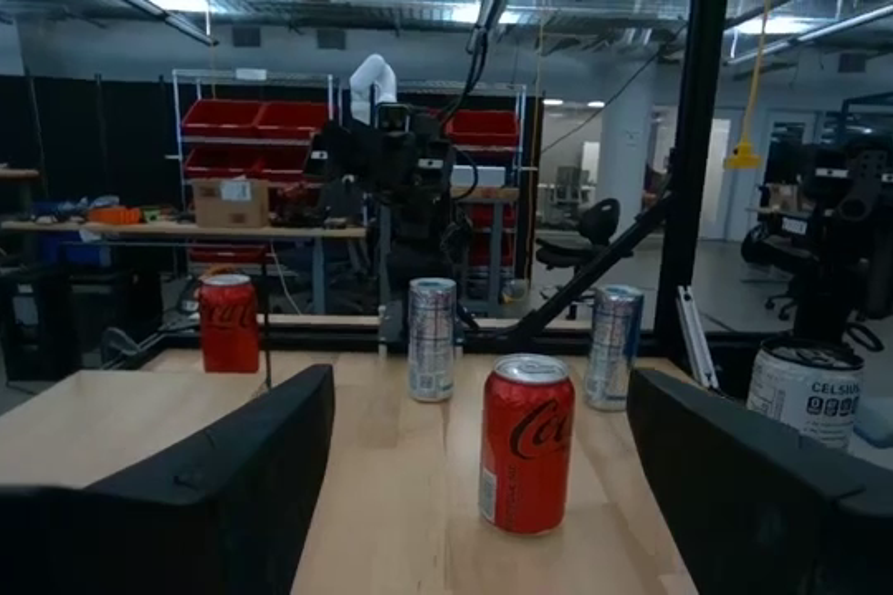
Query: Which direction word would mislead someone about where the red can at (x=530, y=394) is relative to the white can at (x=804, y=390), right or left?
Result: Right.
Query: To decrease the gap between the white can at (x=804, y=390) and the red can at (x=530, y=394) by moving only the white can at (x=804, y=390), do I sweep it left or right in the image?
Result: Left.
